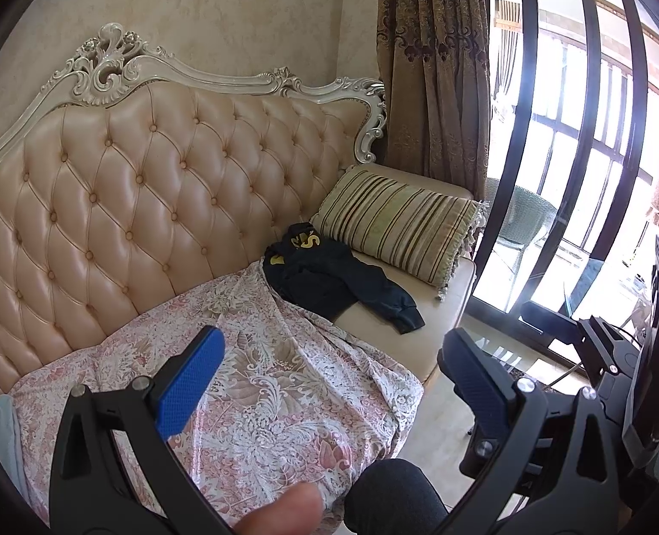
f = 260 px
Compute the depth of the surface at (x=286, y=80) in camera coordinates.
Answer:
about 88.8 cm
Depth estimate for the surface at (x=311, y=112), please.
Answer:
about 88.0 cm
The surface at (x=459, y=220) is how far from the camera?
Answer:
about 69.0 cm
I need to know if the surface at (x=148, y=273) is closer than 120 cm to the camera.
Answer:
yes
At what distance from the camera does the surface at (x=454, y=236) appear?
Answer:
about 67.6 cm
Looking at this photo, what's the depth of the surface at (x=408, y=346)?
Answer:
about 55.4 cm
